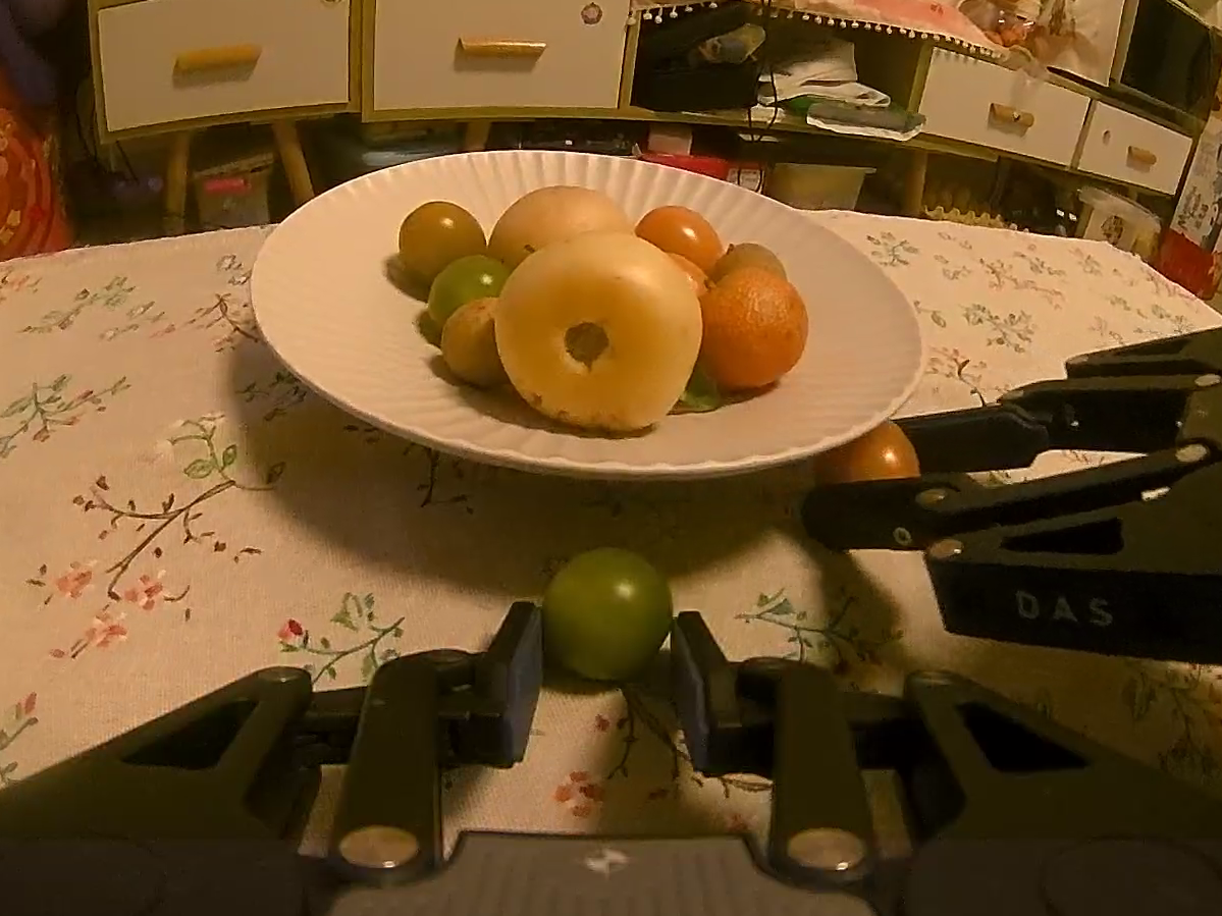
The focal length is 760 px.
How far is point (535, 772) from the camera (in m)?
0.142
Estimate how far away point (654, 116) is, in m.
1.083
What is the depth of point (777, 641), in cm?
17.8
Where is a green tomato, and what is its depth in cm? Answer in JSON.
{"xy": [607, 608], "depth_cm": 14.8}
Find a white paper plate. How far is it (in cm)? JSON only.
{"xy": [330, 309], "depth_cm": 21.7}
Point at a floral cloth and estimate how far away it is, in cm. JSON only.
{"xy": [93, 512], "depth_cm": 17.2}
